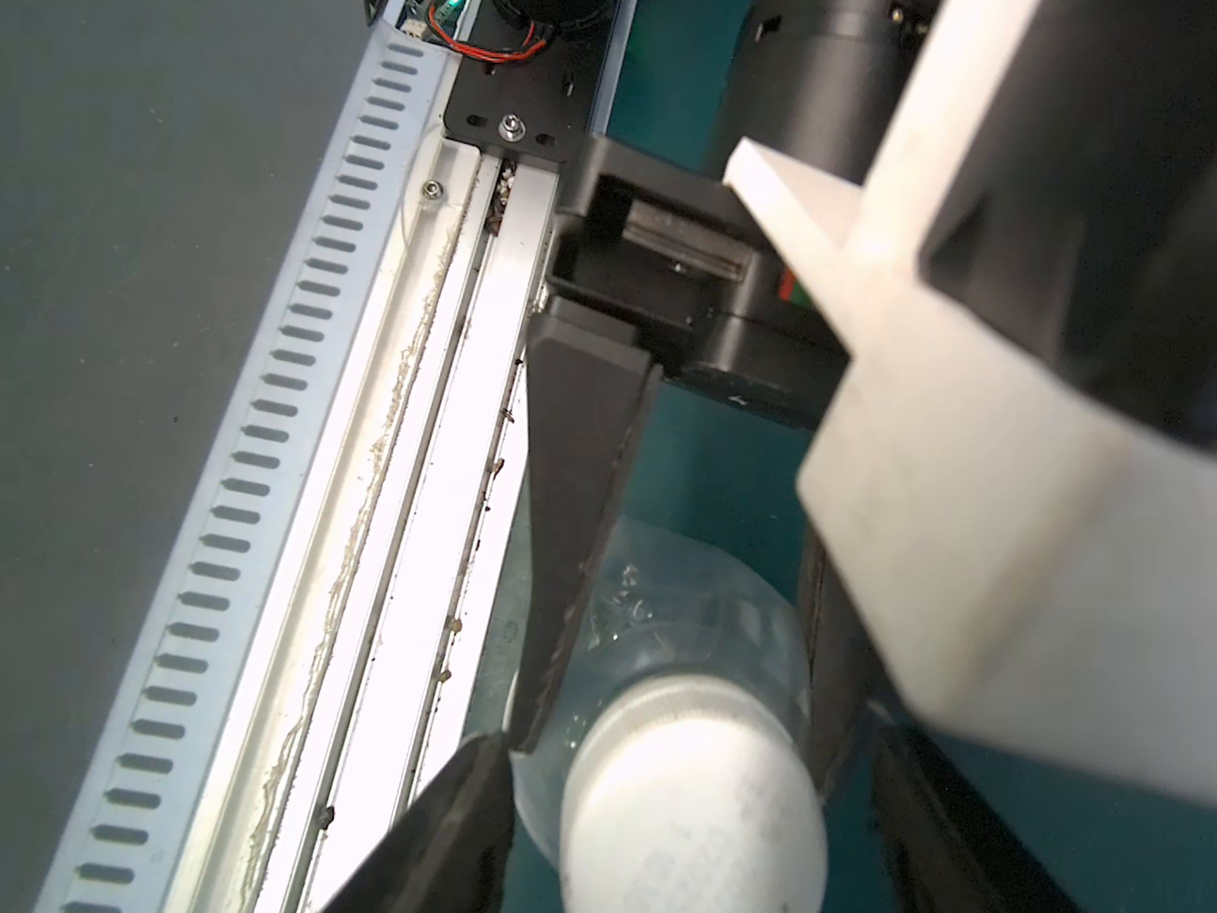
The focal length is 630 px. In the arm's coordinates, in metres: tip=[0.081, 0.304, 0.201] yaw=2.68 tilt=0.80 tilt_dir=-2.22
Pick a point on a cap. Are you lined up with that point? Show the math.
Cap: pixel (690, 839)
Going straight down, the gripper lands at: (685, 774)
Offset right in the picture ≈ -0.001 m
Offset up in the picture ≈ -0.006 m
Picture right, in the arm's axes = (cos(yaw), sin(yaw)) = (cos(2.68), sin(2.68)) = (-0.895, 0.445)
Picture up, in the arm's axes = (-sin(yaw), cos(yaw)) = (-0.445, -0.895)
Move = offset right × picture right + offset up × picture up = -0.001 × (-0.895, 0.445) + (-0.006) × (-0.445, -0.895) = (0.004, 0.005) m
New position = tip + move = (0.081, 0.304) + (0.004, 0.005) = (0.085, 0.309) m
Length of the move = √(0.004² + 0.005²) = 0.006 m
Lined up (within 0.02 m)? 0.006 < 0.02, so yes
